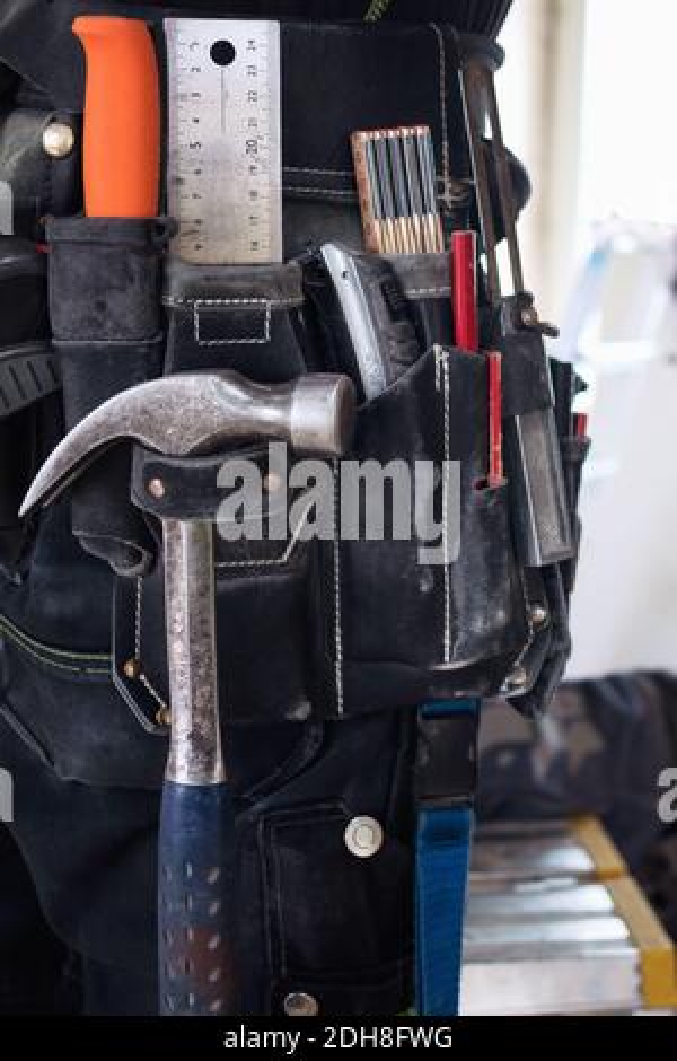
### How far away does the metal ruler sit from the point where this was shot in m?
0.793 meters

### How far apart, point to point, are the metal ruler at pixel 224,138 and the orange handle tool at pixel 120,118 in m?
0.050 meters

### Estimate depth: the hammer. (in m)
0.752 meters

